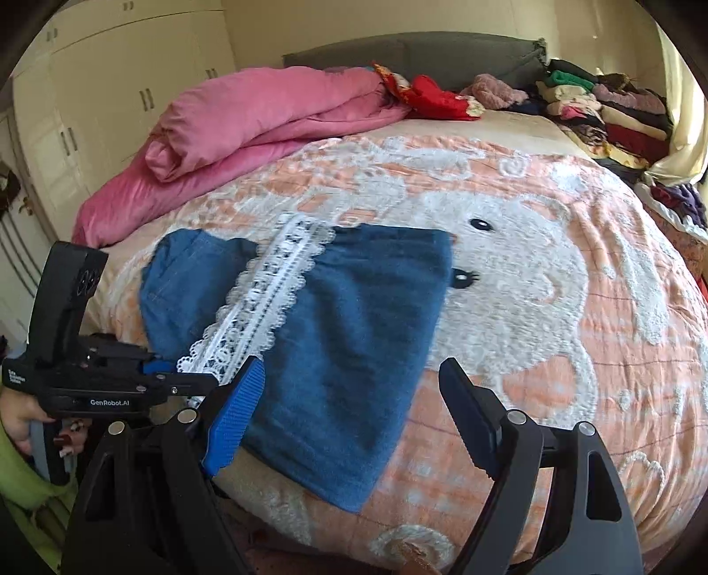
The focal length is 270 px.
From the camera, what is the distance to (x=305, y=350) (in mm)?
196

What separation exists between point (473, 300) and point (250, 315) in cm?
18.3

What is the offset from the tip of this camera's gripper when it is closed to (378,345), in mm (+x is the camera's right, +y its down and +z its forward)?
(19, 2, 63)

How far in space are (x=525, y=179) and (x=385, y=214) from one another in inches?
11.23

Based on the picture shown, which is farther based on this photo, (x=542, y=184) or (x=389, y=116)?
(x=389, y=116)

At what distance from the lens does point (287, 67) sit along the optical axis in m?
1.77

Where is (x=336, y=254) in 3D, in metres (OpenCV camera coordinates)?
(-0.014, -0.034, 0.253)

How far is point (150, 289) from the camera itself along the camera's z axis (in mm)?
240

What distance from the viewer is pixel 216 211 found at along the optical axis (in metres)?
0.45

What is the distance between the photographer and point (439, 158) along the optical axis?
18.05 inches

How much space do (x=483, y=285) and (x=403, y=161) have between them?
0.34 meters

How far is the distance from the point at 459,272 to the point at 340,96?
0.81 meters

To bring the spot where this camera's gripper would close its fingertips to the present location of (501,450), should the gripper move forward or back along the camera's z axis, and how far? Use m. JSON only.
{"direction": "back", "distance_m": 0.070}

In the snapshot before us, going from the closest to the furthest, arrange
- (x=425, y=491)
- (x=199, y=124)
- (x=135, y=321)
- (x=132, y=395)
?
(x=132, y=395)
(x=425, y=491)
(x=135, y=321)
(x=199, y=124)

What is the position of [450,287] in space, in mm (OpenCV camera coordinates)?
(85, -3, 223)

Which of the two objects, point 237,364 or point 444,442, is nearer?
point 444,442

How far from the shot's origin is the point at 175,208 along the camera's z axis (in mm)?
579

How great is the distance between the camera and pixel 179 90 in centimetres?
151.8

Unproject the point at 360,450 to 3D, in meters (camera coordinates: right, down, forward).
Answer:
(0.006, 0.098, 0.146)

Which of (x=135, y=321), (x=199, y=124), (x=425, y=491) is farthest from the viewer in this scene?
(x=199, y=124)

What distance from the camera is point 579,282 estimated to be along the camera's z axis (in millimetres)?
195

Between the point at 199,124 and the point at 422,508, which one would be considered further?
the point at 199,124

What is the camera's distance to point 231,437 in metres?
0.07

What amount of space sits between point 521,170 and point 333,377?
1.620 feet

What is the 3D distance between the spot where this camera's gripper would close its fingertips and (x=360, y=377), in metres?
0.06

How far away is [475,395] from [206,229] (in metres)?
0.46

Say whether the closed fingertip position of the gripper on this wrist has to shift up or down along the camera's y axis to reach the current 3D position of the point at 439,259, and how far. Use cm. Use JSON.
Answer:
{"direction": "up", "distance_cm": 6.3}
